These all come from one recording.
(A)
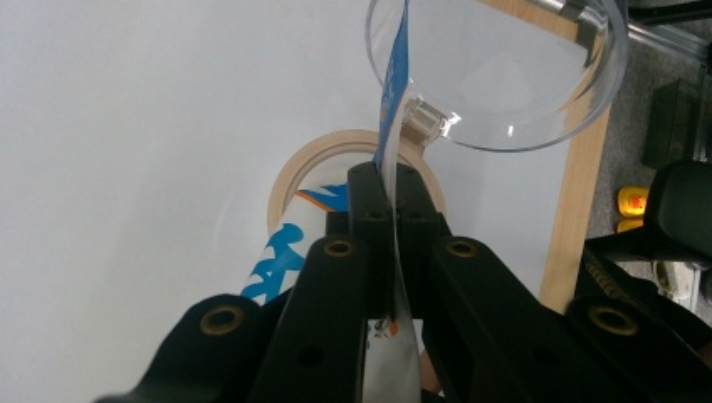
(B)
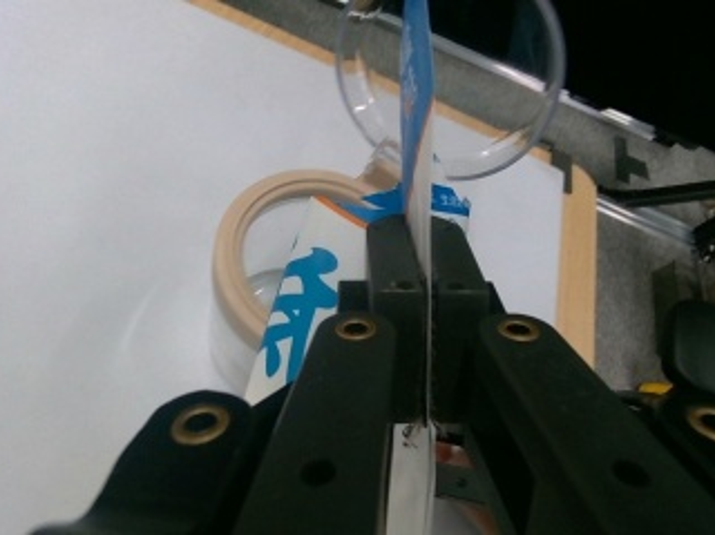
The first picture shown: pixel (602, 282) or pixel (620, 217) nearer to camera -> Pixel (602, 282), by the look of it.
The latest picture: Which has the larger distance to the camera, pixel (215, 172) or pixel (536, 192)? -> Pixel (536, 192) is the farther one.
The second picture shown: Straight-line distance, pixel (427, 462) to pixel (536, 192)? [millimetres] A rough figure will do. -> Straight line: 315mm.
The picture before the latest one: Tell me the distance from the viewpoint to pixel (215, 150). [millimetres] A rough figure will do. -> I'd say 243mm.
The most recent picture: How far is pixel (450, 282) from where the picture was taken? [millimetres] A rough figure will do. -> It's about 88mm away.
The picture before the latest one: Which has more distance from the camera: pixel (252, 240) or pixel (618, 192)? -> Pixel (618, 192) is further.
